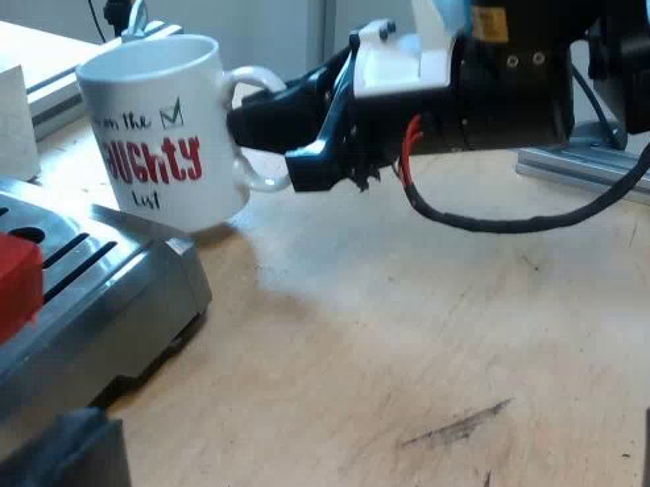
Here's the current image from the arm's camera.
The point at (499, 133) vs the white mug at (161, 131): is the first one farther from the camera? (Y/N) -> N
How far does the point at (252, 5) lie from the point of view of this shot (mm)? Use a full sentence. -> In camera coordinates, the point at (252, 5) has a depth of 1460mm.
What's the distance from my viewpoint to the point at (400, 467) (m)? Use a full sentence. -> Looking through the camera, the point at (400, 467) is about 0.361m away.
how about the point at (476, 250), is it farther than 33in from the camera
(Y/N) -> N
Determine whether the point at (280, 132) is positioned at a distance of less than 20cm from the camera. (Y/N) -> N
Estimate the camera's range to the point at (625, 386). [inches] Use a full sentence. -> The estimated depth of the point at (625, 386) from the camera is 16.4in.
